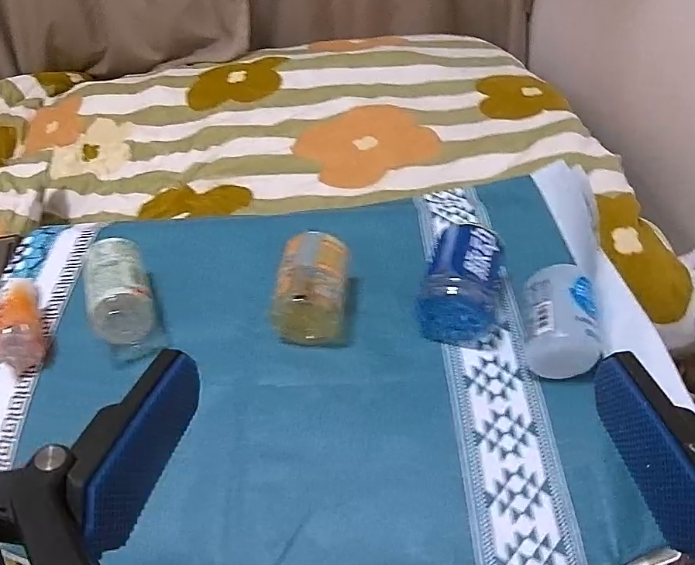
| closer to camera (the pale cup at pixel (x=562, y=319) vs pixel (x=647, y=425)) | pixel (x=647, y=425) |
| more remote of pixel (x=18, y=464) and pixel (x=416, y=58) | pixel (x=416, y=58) |
| farther target (pixel (x=233, y=29), the blue cup at pixel (x=463, y=287)) | pixel (x=233, y=29) |
| pixel (x=476, y=148) or pixel (x=85, y=308) in front | pixel (x=85, y=308) |
